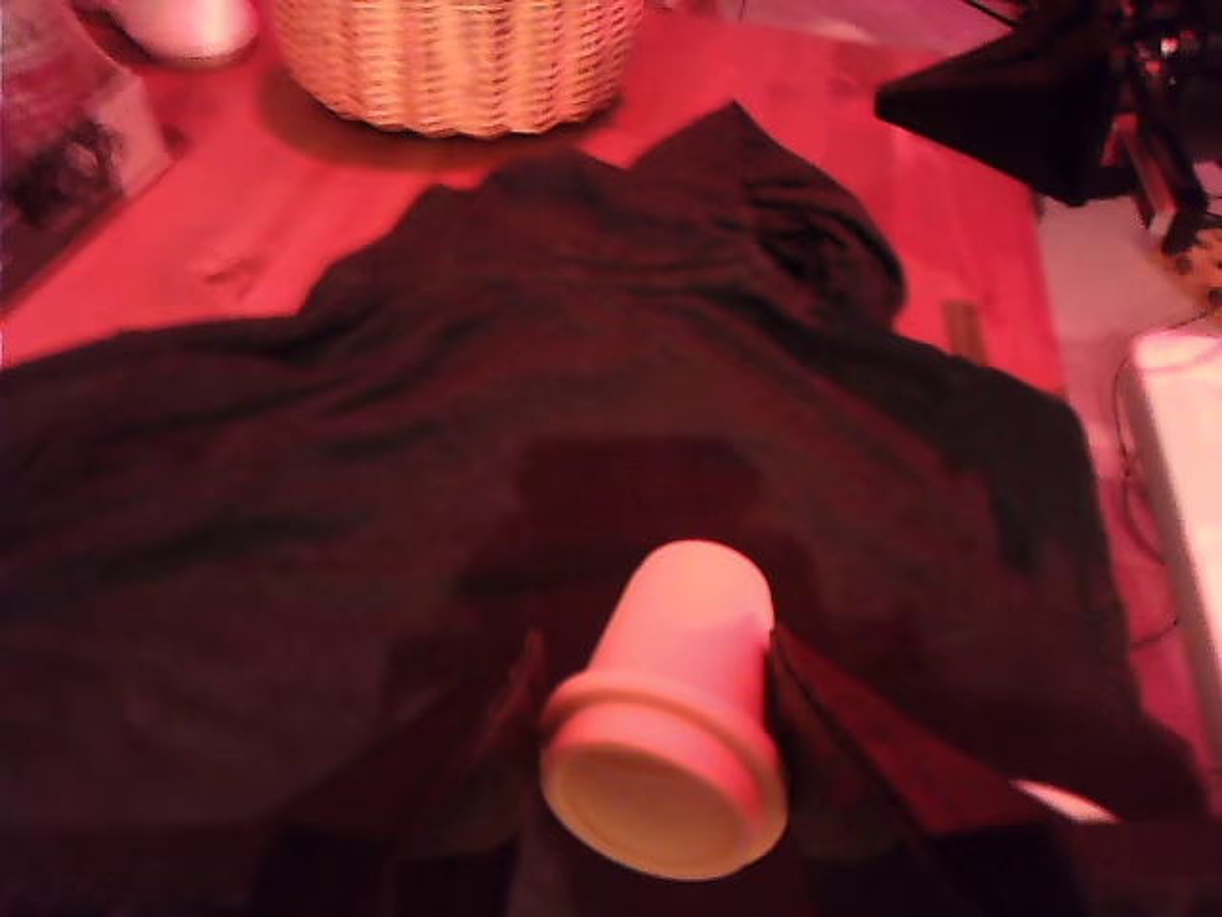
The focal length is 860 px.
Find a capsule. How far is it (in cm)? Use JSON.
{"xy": [674, 711], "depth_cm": 10.6}
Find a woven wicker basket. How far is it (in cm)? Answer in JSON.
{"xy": [459, 58], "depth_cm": 47.5}
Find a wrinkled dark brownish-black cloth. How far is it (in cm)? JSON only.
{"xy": [384, 495], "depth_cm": 33.6}
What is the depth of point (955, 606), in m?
0.333
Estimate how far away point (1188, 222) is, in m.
0.268
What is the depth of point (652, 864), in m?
0.118
